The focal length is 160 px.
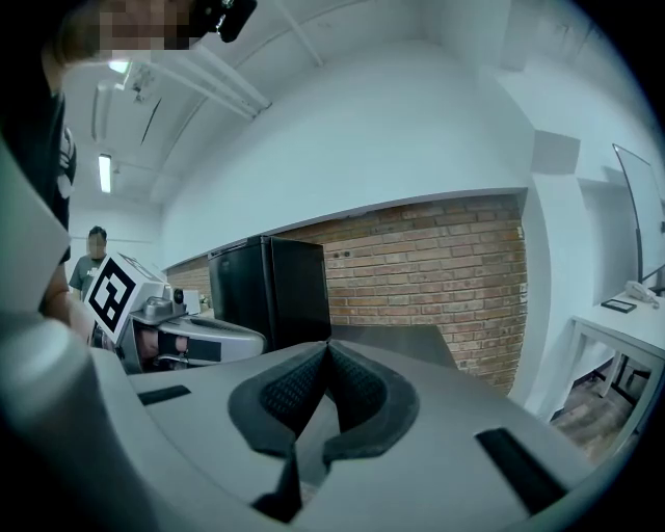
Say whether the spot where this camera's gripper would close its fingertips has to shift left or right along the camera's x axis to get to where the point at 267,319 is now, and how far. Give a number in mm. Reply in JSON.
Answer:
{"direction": "left", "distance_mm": 191}

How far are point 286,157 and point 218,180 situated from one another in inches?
40.05

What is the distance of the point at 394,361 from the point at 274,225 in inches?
43.06

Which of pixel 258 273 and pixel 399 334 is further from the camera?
pixel 399 334

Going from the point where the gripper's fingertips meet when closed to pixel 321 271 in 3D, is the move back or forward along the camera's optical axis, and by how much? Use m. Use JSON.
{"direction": "forward", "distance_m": 0.634}

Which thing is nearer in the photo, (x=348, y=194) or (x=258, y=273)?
(x=258, y=273)

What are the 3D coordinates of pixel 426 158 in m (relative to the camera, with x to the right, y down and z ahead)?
(0.483, -0.530, 0.636)

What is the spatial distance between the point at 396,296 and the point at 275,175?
45.78 inches

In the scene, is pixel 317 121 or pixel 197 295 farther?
pixel 197 295

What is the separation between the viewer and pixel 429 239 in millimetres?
759

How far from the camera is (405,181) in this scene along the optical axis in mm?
686

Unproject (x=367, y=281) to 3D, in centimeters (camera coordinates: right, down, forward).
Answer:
(21.2, 10.7, 90.3)

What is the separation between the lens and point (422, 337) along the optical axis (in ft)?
2.094

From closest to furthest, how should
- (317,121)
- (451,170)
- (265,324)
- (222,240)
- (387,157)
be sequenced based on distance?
(265,324)
(451,170)
(387,157)
(317,121)
(222,240)

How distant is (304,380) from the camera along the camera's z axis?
0.248 ft

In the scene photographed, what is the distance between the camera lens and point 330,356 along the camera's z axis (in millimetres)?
96

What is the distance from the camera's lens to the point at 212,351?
0.377 ft

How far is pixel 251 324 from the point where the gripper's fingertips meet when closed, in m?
0.491

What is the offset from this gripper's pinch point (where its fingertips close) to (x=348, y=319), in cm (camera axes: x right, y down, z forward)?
(11.6, 30.3, 84.1)

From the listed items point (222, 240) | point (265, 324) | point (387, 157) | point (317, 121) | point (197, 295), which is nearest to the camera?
point (265, 324)

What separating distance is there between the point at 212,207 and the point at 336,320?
1.738m

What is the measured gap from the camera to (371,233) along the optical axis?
0.895 m

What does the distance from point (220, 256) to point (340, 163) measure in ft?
2.607

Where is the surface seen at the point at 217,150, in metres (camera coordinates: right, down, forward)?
(-1.451, -1.444, 1.485)

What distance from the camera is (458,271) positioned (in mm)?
692

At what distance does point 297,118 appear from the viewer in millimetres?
973

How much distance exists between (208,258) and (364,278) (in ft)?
2.697
